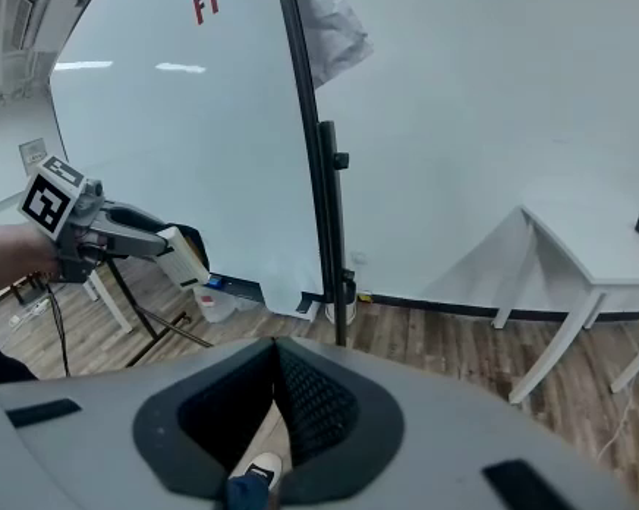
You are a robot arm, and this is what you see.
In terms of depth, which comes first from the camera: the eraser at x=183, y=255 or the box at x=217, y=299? The eraser.
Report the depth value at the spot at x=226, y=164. Approx. 35.8 centimeters.
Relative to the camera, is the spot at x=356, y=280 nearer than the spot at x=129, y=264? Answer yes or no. Yes.
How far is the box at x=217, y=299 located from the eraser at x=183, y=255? Approx. 128.3 centimeters.
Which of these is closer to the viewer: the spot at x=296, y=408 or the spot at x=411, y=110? The spot at x=296, y=408.
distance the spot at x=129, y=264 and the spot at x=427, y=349 Approx. 325.7 centimeters.
